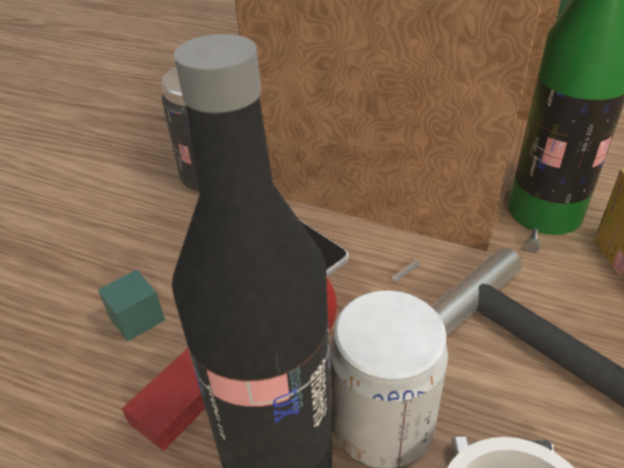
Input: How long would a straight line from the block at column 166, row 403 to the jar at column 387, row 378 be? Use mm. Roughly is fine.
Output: about 177 mm
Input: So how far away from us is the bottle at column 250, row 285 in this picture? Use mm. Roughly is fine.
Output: about 254 mm
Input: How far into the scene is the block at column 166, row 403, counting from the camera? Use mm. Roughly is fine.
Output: about 424 mm
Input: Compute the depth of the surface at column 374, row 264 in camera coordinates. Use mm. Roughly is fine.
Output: about 554 mm
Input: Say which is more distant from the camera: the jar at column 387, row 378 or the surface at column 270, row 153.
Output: the surface at column 270, row 153
